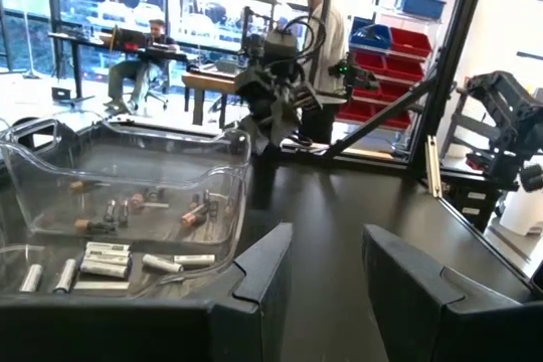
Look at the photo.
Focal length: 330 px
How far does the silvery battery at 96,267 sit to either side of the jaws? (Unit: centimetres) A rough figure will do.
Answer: About 19 cm to the left.
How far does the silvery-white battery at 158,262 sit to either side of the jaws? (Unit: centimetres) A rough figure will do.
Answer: About 14 cm to the left.
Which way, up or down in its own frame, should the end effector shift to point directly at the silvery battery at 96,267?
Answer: It's down in the gripper's frame.
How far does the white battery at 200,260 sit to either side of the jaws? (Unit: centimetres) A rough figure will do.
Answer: About 10 cm to the left.
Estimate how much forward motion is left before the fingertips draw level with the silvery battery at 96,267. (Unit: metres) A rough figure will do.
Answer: Roughly 0.14 m ahead of the tips.
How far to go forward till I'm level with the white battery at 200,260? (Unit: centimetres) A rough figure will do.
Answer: Approx. 17 cm.
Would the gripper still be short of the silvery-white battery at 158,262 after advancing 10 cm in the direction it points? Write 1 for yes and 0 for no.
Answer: 1
